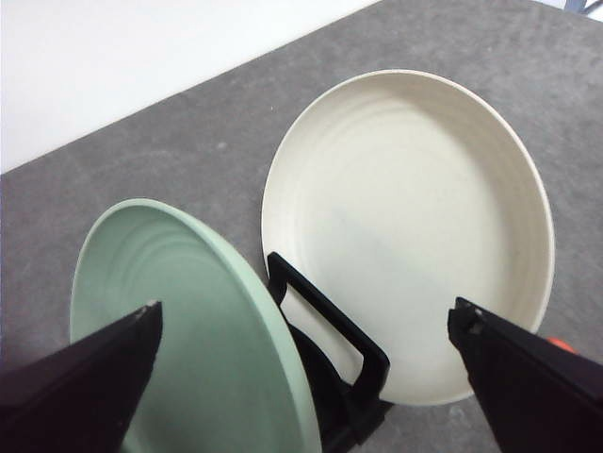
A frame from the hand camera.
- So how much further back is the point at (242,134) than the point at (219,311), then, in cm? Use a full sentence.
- Behind the point at (219,311), at a greater camera distance, sits the point at (242,134), by 30.0 cm.
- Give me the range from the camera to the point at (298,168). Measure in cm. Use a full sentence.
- The range from the camera to the point at (298,168) is 31.4 cm.
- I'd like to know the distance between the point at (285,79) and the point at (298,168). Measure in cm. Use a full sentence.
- Measured in 3D, the distance from the point at (285,79) to the point at (298,168) is 30.6 cm.
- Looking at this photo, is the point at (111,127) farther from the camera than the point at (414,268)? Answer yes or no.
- Yes
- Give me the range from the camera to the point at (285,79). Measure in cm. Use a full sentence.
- The range from the camera to the point at (285,79) is 57.6 cm.
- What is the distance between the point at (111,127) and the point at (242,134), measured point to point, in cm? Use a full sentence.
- Going straight from the point at (111,127) to the point at (242,134) covers 16.5 cm.
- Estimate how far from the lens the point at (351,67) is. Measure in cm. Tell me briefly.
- The point at (351,67) is at a depth of 58.4 cm.
